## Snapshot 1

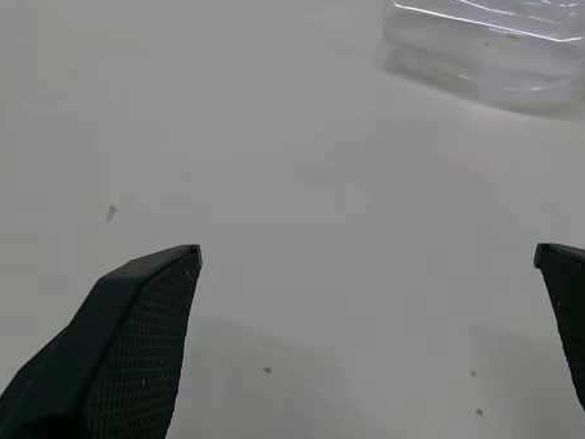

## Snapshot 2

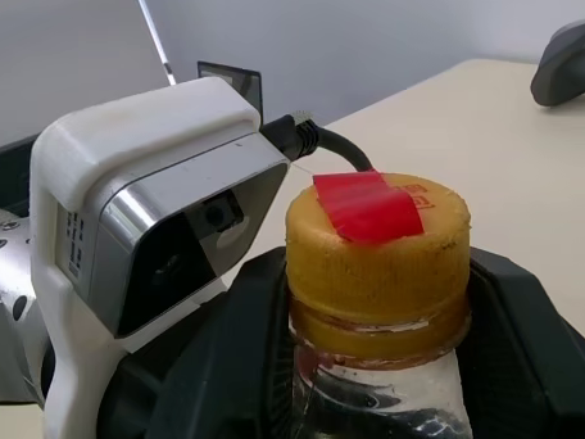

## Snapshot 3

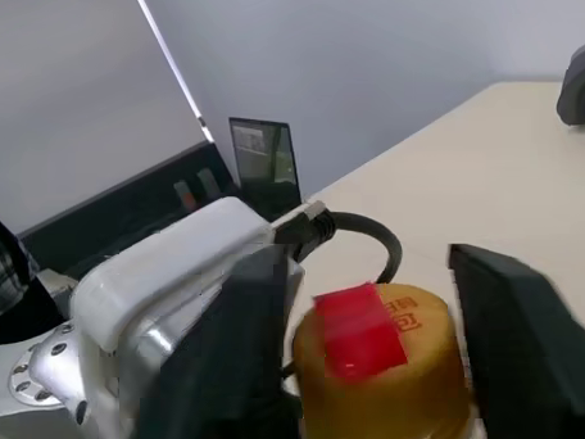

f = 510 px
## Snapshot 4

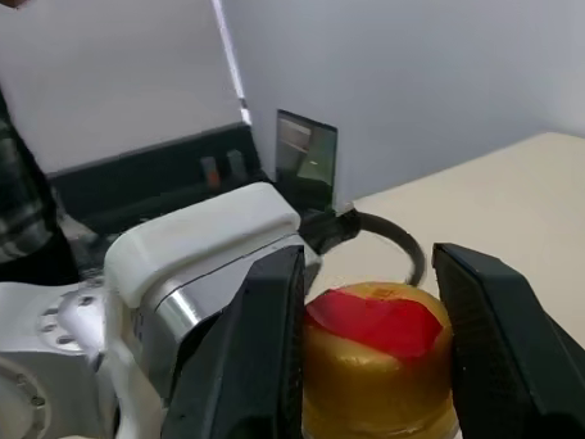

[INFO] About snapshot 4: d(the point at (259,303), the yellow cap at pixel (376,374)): 2.5 cm
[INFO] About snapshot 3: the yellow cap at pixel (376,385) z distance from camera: 7.9 cm
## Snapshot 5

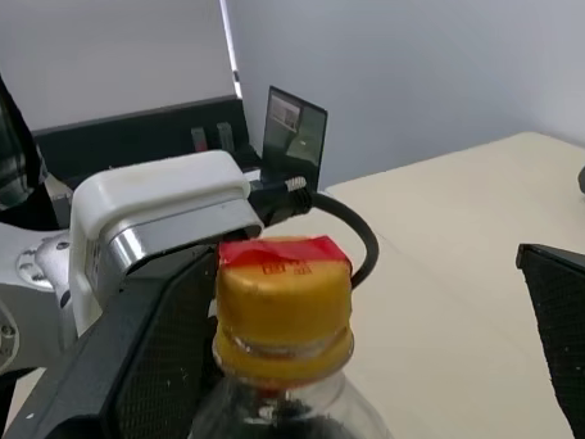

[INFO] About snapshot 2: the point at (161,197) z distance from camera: 9.2 cm
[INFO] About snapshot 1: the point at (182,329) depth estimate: 9.3 cm
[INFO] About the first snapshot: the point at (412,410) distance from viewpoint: 11.6 cm
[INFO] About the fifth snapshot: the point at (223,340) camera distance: 10.4 cm
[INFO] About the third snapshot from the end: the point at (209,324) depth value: 7.0 cm
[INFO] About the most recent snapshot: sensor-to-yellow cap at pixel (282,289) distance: 9.5 cm
